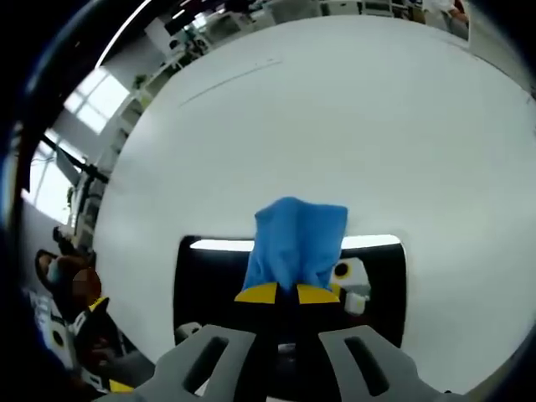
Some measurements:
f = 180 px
Looking through the camera, the bright strip at 373,240 is about 121 mm away.
The real width of the blue cleaning cloth at 298,238 is roughly 62 mm.
Measured from the camera, the blue cleaning cloth at 298,238 is 119 mm away.
